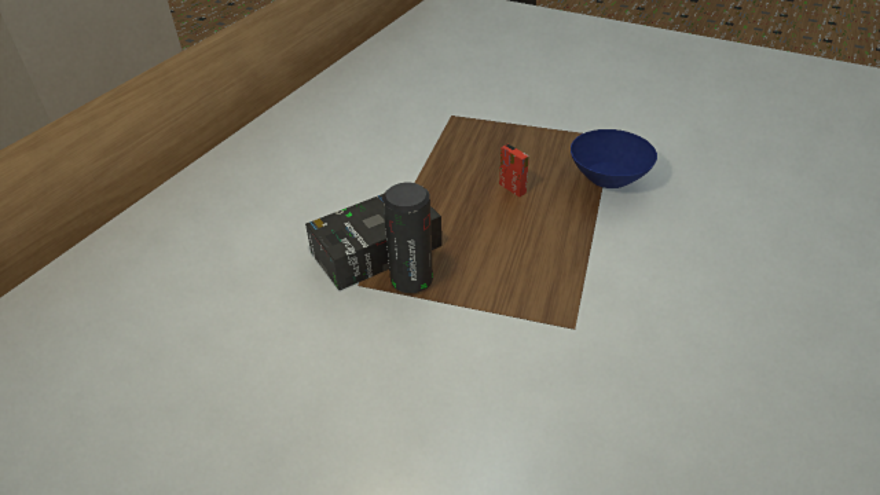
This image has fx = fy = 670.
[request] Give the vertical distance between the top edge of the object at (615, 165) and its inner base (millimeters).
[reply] 40
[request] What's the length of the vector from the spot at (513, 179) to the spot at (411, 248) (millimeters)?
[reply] 249
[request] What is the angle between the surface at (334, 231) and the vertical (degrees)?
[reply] 90
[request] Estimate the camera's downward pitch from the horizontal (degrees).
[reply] 41
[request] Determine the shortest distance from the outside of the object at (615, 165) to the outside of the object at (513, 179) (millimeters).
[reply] 71
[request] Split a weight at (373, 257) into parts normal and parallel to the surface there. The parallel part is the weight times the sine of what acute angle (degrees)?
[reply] 90
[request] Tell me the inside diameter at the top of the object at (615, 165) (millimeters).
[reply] 119
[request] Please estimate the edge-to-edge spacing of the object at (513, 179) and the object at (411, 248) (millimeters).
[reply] 196
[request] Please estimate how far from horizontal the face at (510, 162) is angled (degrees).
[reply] 89
